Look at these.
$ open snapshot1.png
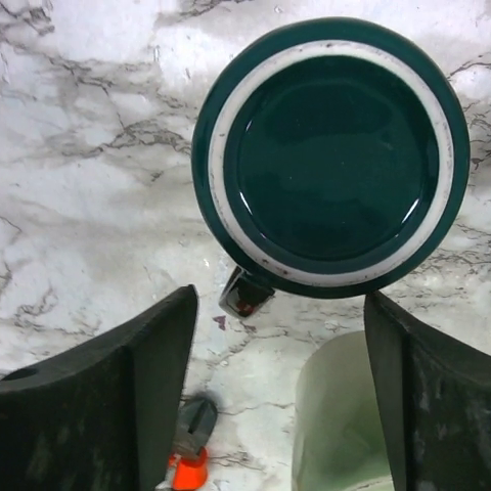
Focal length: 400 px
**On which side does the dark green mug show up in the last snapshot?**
Right

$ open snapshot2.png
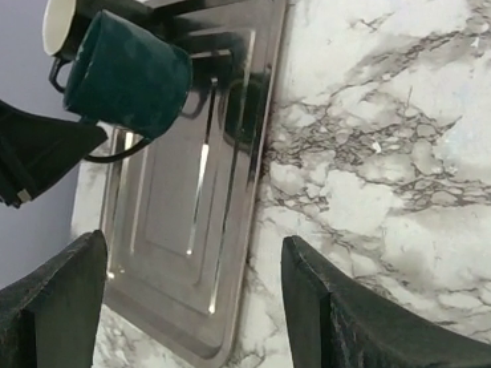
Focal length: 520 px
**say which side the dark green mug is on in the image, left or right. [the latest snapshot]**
Left

